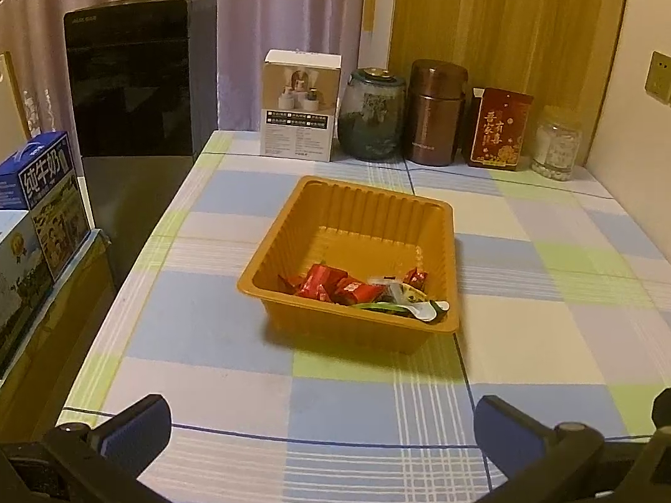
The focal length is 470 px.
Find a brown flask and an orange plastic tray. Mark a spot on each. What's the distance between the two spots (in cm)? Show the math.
Brown flask: pixel (437, 90), depth ≈ 78.3 cm
Orange plastic tray: pixel (361, 230), depth ≈ 64.9 cm
Difference across the image ≈ 32.2 cm
Depth difference = 78.3 − 64.9 = 13.4 cm
Straight-line distance = √(difference across the image² + depth difference²) = √(32.2² + 13.4²) = 34.9 cm
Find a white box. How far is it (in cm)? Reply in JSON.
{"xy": [299, 81], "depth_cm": 74.5}
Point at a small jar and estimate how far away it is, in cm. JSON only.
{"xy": [559, 131], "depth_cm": 81.5}
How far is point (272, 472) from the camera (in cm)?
35.9
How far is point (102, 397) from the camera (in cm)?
39.9
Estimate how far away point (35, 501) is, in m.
0.06
